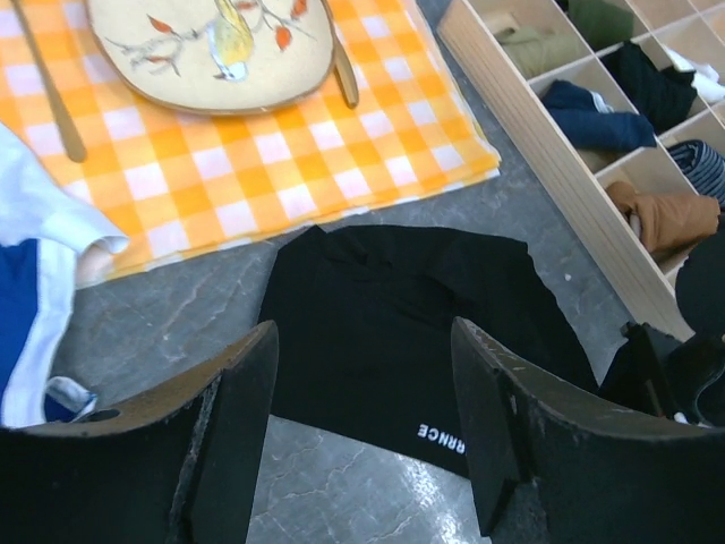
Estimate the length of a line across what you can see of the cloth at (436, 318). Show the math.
Real span ≈ 19.2 cm
Opposite edges: (394, 451), (464, 232)
Apparent span = √((464 - 394)² + (451 - 232)²) = 230 px
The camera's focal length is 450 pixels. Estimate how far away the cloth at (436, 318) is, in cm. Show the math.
Distance = focal length × real span / apparent span = 450 × 19.2 / 230 = 37.6 cm
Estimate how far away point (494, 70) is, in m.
0.430
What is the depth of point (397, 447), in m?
0.324
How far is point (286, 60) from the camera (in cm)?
38.7
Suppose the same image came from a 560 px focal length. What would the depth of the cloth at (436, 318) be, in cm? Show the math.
Distance = focal length × real span / apparent span = 560 × 19.2 / 230 = 46.7 cm
